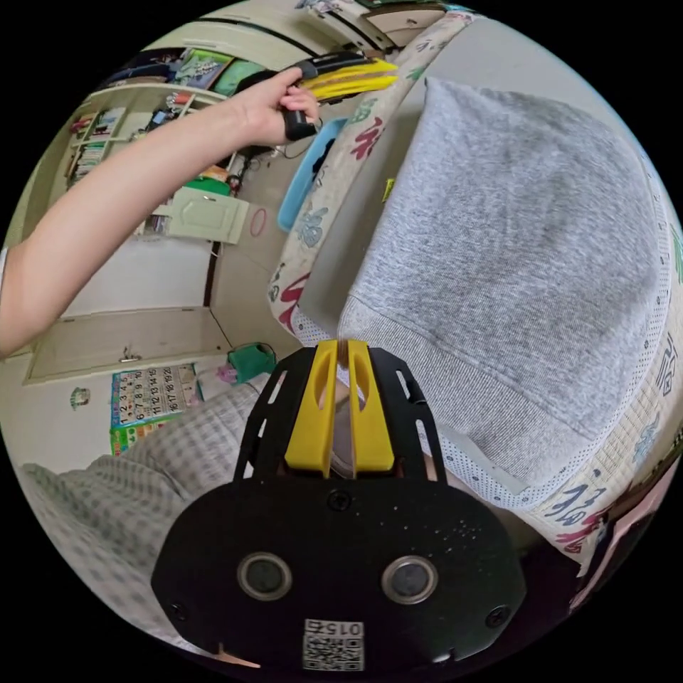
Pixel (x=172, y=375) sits 117.3 cm from the camera.
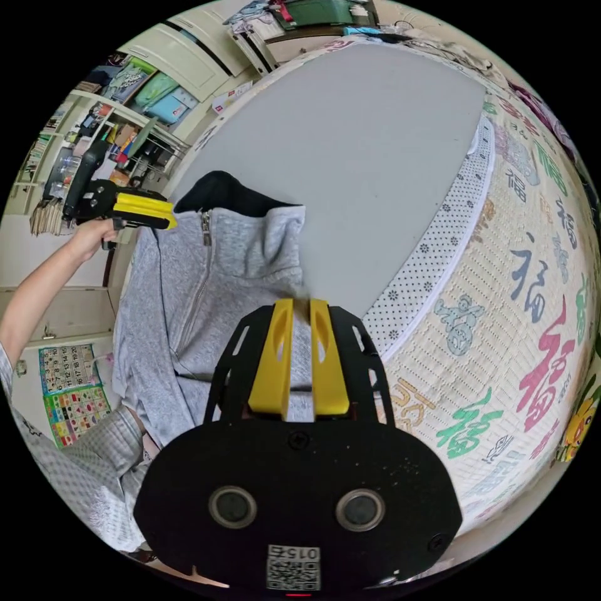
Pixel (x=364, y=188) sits 12.6 cm from the camera.
